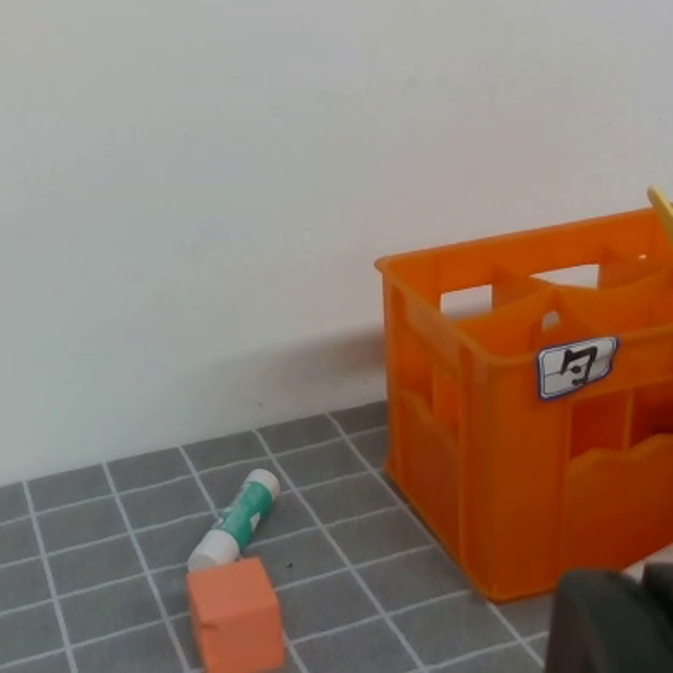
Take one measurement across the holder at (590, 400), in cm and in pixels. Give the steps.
Real size ≈ 19.1 cm
Opposite edges: (560, 228), (625, 564)
Size in pixels = √((625 - 560)² + (564 - 228)²) = 342 px
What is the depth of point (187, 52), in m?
0.578
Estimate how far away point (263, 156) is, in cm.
61.5
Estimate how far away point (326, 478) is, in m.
0.622
